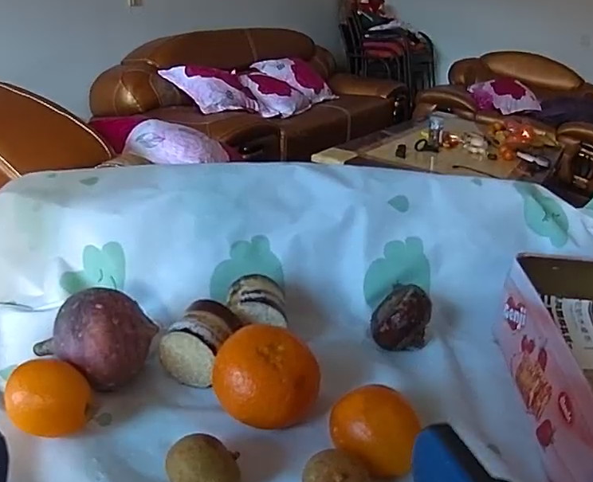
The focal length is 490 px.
Tell me whether the spot at <222, 425> is closer to the camera than the spot at <278, 301>. Write 1 for yes and 0 for no.
=> 1
Tell me if the spot at <404, 386> is beyond 400 millimetres from the camera. Write 1 for yes and 0 for no.
=> 0
How far off is the spot at <415, 225> from whoever took this picture? Roughly is fine.
=> Approx. 303 millimetres
For this image, determine the depth of the spot at <352, 46>. Roughly is fine.
=> Approx. 4064 millimetres
